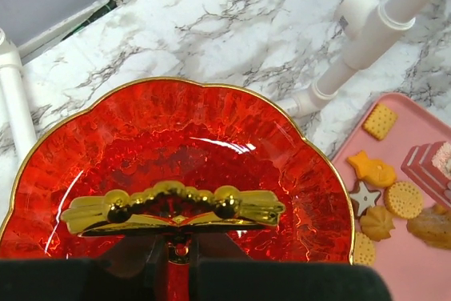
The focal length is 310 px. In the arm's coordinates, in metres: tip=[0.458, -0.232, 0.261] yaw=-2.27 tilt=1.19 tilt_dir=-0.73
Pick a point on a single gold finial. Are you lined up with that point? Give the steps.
Single gold finial: pixel (175, 208)
Going straight down, the gripper lands at: (179, 241)
Offset right in the picture ≈ -0.004 m
Offset up in the picture ≈ -0.011 m (measured in the arm's xy plane; from this camera angle, the point appears above the landing spot)
Picture right, in the arm's axes = (cos(yaw), sin(yaw)) = (cos(-2.27), sin(-2.27)) = (-0.644, -0.765)
Picture up, in the arm's axes = (-sin(yaw), cos(yaw)) = (0.765, -0.644)
Move = offset right * picture right + offset up * picture up = -0.004 * (-0.644, -0.765) + (-0.011) * (0.765, -0.644) = (-0.006, 0.010) m
New position = tip + move = (0.458, -0.232) + (-0.006, 0.010) = (0.452, -0.222) m
Distance to move = sqrt((-0.006)^2 + 0.010^2) = 0.012 m
Lined up (within 0.02 m)? 0.012 < 0.02, so yes
